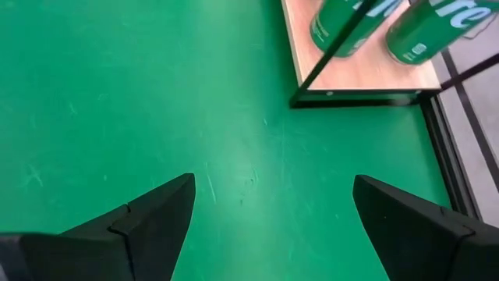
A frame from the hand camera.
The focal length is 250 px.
Before grasping the green Sprite can at pixel <435, 20>, what lateral and vertical alignment move is needed? -> 18.7 cm to the right and 8.3 cm up
Before grasping the shelf board at pixel <366, 71>, what lateral and vertical alignment move is needed? -> 13.2 cm to the right and 2.7 cm up
Quick one: depth of the shelf board at pixel <366, 71>? -> around 31.3 cm
Camera distance of the green Sprite can at pixel <435, 20>? -> around 27.0 cm
